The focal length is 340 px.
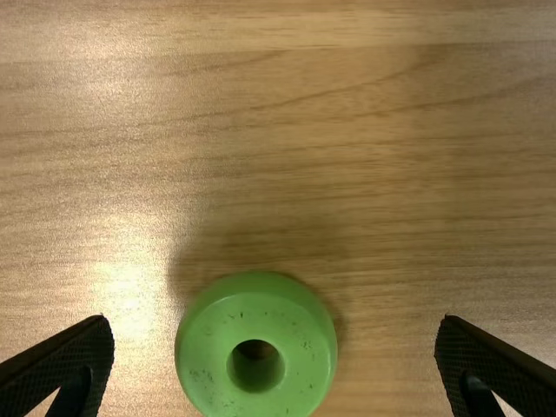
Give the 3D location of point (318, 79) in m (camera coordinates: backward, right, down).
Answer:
(-0.112, 0.015, -0.043)

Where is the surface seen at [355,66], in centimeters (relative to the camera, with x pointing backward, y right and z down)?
(-11.1, 2.8, -4.7)

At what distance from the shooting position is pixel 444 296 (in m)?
0.120

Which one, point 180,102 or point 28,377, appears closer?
point 28,377

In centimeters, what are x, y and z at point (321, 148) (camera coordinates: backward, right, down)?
(-11.4, 1.7, -2.1)

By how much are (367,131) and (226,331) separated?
0.079 m

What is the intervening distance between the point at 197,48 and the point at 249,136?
34mm

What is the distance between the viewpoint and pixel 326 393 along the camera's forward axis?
0.104 metres

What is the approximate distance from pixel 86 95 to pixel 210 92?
0.042 metres

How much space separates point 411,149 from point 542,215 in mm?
52

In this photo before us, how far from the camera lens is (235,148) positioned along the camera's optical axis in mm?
115

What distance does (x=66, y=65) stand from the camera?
112 millimetres

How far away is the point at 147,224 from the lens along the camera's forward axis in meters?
0.118

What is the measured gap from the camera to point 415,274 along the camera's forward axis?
11.9 cm

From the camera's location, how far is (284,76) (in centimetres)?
11.2

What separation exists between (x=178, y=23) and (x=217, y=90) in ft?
0.082

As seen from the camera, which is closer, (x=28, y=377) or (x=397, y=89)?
(x=28, y=377)

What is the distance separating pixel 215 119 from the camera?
0.114 m

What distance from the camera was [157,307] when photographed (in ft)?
0.401

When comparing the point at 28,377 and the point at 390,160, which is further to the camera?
the point at 390,160

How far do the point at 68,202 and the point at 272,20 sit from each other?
0.094 m
